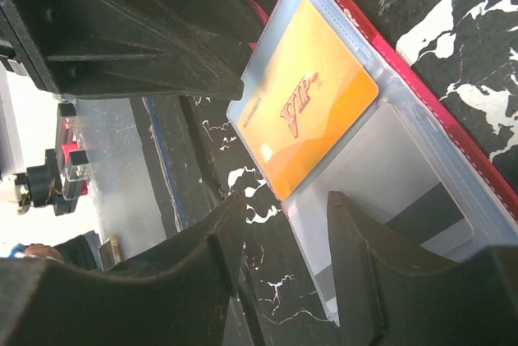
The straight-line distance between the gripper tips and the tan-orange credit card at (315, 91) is 1.9in.
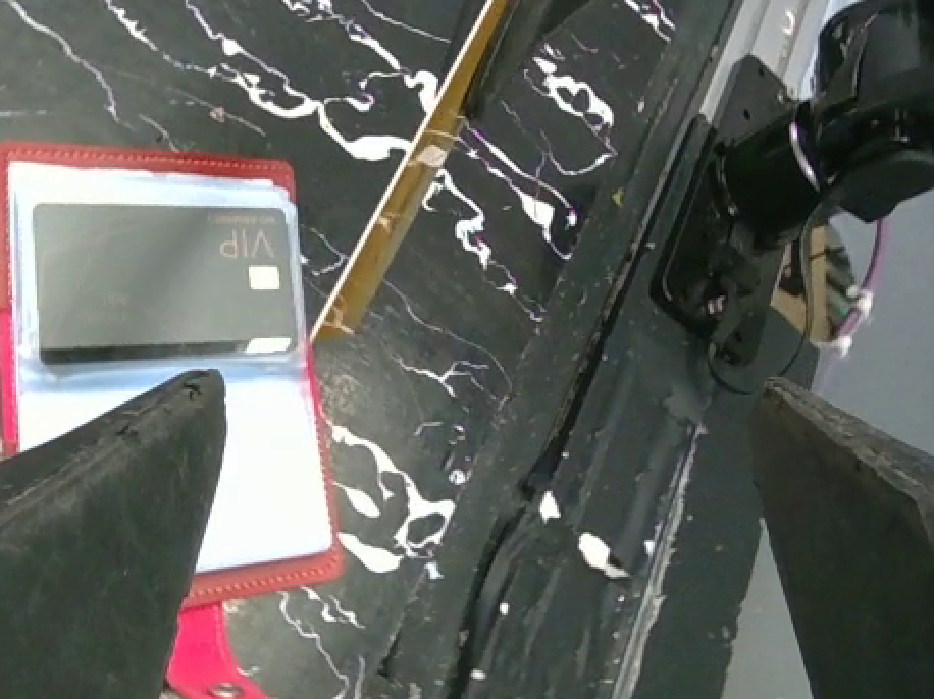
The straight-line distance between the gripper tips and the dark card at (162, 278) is 7.4in.
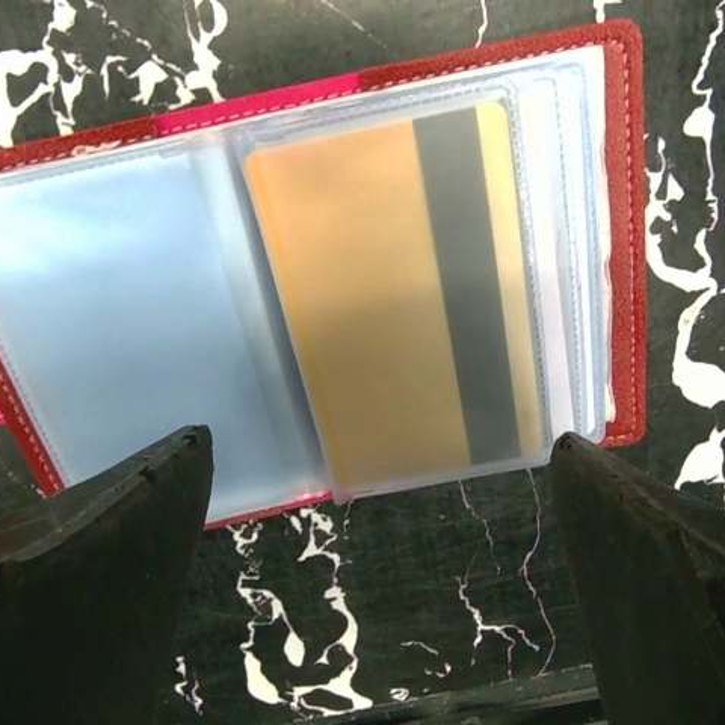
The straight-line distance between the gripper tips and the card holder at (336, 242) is 1.8in.
